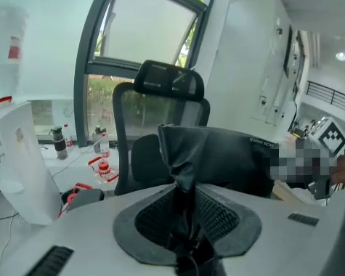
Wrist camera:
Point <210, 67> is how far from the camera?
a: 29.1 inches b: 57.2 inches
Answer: a
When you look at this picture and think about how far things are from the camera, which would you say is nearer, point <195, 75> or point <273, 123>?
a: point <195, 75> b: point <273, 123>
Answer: a
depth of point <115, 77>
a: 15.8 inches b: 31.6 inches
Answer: b
